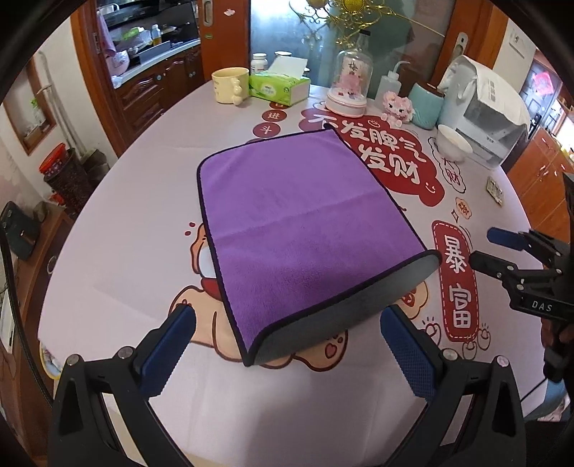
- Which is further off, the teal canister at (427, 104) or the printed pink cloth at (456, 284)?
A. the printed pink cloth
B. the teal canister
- B
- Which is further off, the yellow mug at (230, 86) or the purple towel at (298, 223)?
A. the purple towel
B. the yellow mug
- B
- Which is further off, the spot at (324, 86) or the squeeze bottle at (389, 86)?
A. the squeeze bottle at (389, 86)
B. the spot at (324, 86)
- B
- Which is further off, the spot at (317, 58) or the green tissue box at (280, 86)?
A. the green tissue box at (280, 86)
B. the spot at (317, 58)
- B
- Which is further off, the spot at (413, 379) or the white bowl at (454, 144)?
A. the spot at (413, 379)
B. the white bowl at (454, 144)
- B
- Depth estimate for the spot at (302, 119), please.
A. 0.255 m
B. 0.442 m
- B
